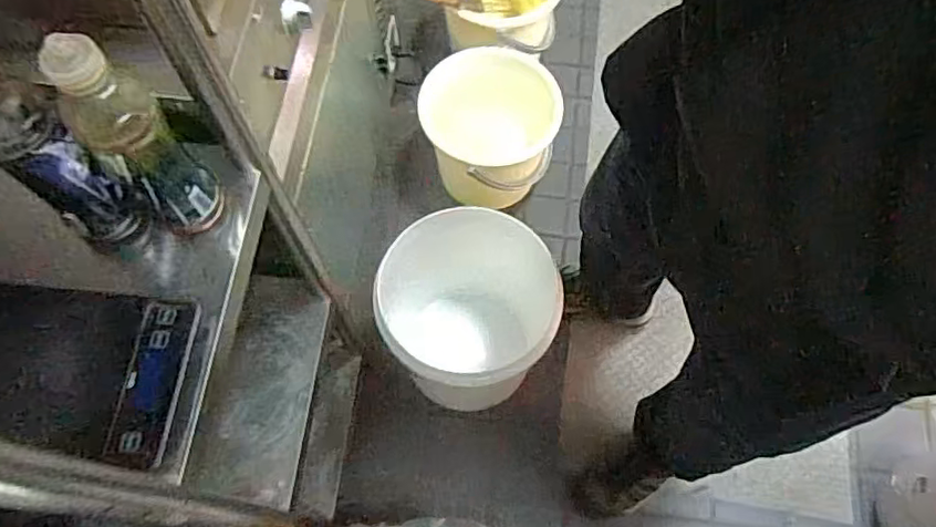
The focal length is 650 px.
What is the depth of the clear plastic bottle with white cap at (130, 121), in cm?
55.7
